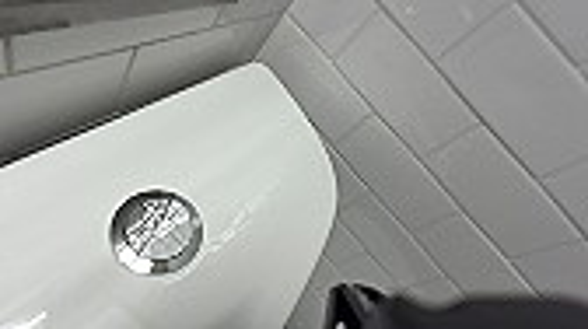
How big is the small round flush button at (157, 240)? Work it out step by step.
Physical size ≈ 5.8 cm
Edge pixels: (157, 190), (157, 274)
Size in the image = 274 - 190 = 84 px
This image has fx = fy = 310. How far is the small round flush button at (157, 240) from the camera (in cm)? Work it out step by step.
Depth = focal length · physical size / size in the image = 310 · 5.8 / 84 = 21.4 cm
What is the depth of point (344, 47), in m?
0.351
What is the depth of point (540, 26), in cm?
25.6
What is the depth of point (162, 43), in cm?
25.4
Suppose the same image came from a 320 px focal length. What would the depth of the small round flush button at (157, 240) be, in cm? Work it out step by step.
Depth = focal length · physical size / size in the image = 320 · 5.8 / 84 = 22.1 cm
